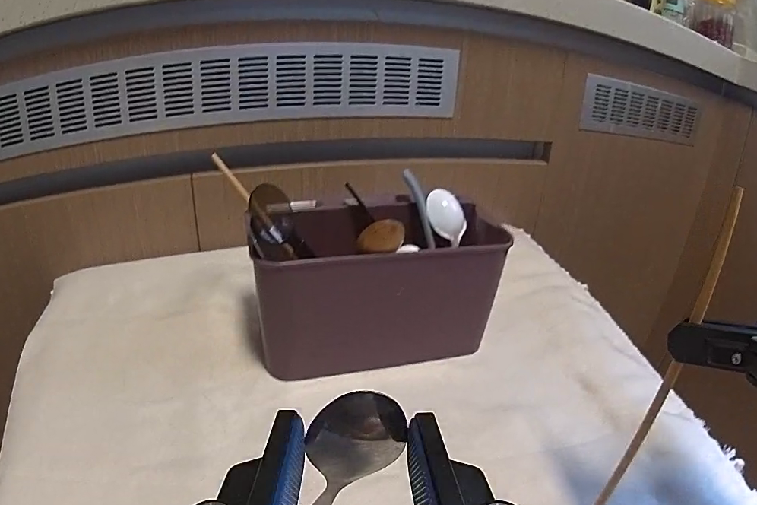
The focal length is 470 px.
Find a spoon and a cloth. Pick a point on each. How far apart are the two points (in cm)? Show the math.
Spoon: at (357, 433), depth: about 12.7 cm
Cloth: at (142, 389), depth: about 32.5 cm
Difference across the image: about 16.4 cm
Depth difference = 32.5 - 12.7 = 19.8 cm
Straight-line distance = sqrt(difference across the image^2 + depth difference^2) = sqrt(16.4^2 + 19.8^2) = 25.7 cm
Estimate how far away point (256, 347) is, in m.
0.372
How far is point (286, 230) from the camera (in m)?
0.314
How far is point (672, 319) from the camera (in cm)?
79.3
